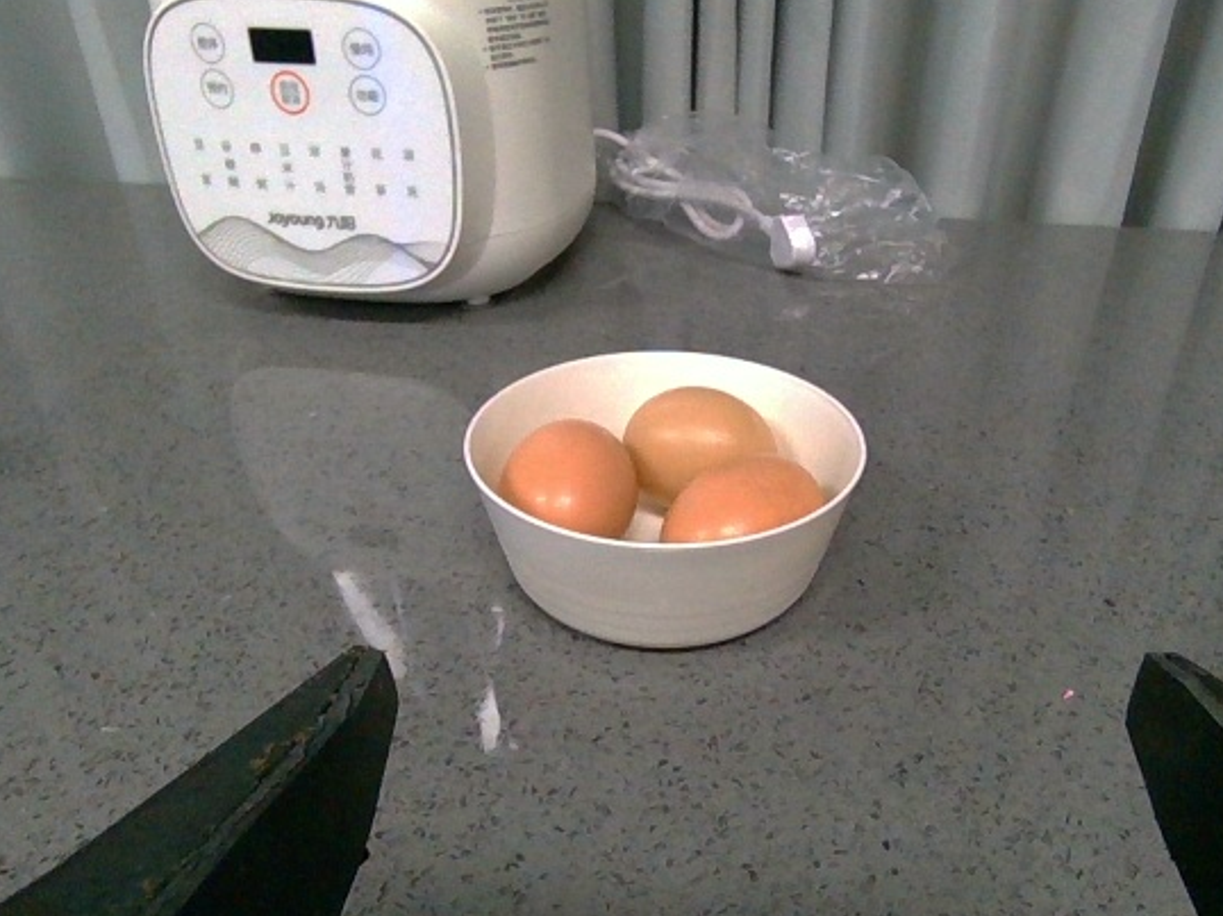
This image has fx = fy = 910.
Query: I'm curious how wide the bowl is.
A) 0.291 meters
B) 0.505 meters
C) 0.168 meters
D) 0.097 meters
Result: D) 0.097 meters
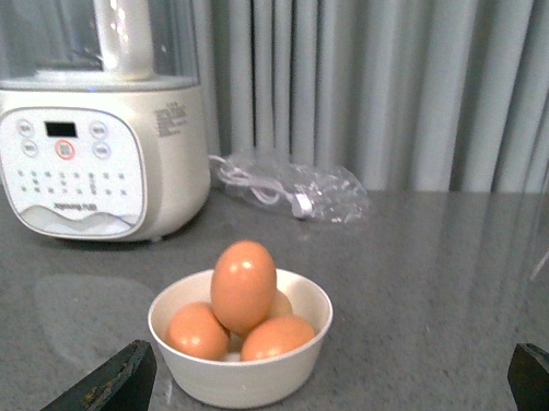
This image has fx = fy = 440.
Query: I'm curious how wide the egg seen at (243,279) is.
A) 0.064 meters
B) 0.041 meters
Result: B) 0.041 meters
